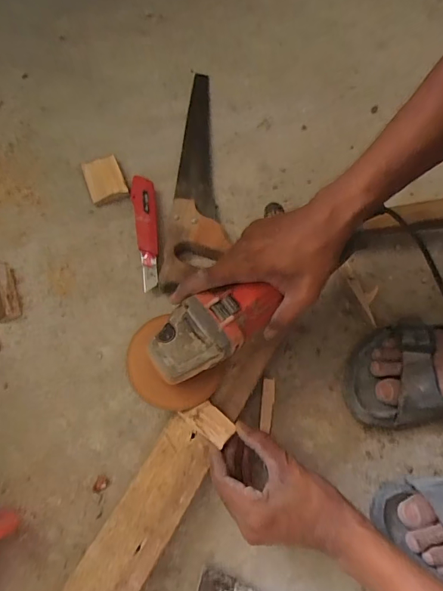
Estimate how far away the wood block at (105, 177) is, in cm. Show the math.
Endpoints: (98, 158), (112, 202)
True span ~ 6.6 cm
Span in pixels = sqrt((112 - 98)**2 + (202 - 158)**2) = 46 px
Focal length ~ 400 px
Distance from the camera = focal length * true span / span in pixels = 400 * 6.6 / 46 = 57.4 cm
